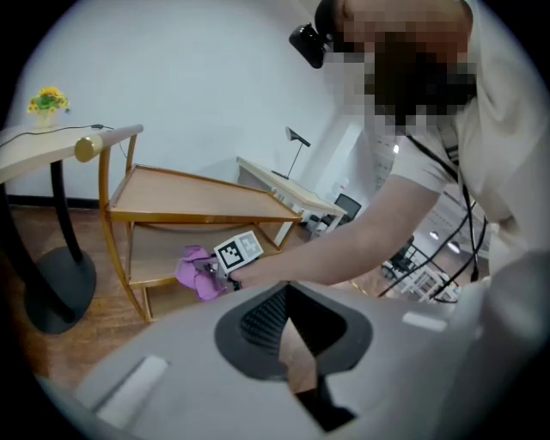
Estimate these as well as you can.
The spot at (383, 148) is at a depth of 2.798 m.
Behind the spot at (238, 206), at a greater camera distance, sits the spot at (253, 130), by 0.740 m.
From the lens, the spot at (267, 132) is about 1.219 m away.
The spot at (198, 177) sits 0.407 m from the camera.
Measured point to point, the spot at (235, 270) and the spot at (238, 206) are 0.185 m apart.
